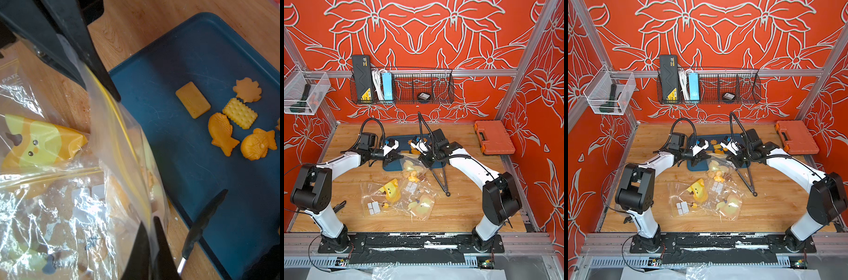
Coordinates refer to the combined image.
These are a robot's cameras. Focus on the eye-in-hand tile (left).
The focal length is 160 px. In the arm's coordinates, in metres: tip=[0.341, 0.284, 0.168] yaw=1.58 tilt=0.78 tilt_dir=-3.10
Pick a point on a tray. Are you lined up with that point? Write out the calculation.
Tray: at (174, 157)
Spot straight below the gripper: (154, 205)
Gap right in the image ≈ 0.032 m
Gap up in the image ≈ 0.068 m
Image right, in the arm's axes = (cos(yaw), sin(yaw)) = (cos(1.58), sin(1.58)) = (-0.009, 1.000)
Image up, in the arm's axes = (-sin(yaw), cos(yaw)) = (-1.000, -0.009)
Move = gap right × image right + gap up × image up = 0.032 × (-0.009, 1.000) + 0.068 × (-1.000, -0.009) = (-0.068, 0.031) m
New position = tip + move = (0.341, 0.284) + (-0.068, 0.031) = (0.273, 0.315) m
Distance to move = √((-0.068)² + 0.031²) = 0.075 m
Lined up (within 0.02 m)? 0.075 ≥ 0.02, so no
